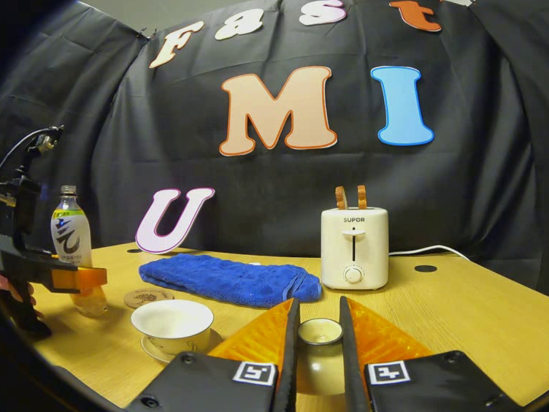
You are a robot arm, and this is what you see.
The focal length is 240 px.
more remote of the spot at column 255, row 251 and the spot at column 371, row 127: the spot at column 255, row 251
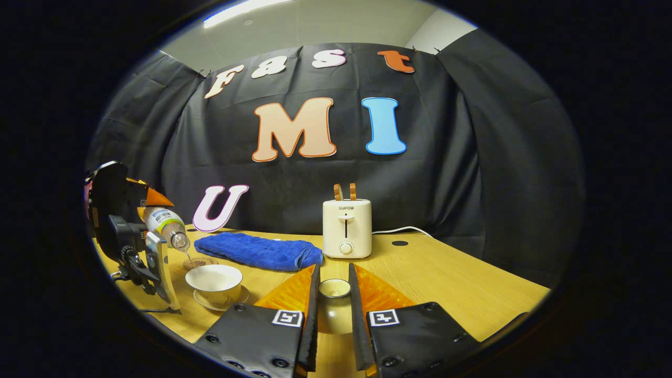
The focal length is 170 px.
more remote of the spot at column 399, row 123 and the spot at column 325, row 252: the spot at column 399, row 123
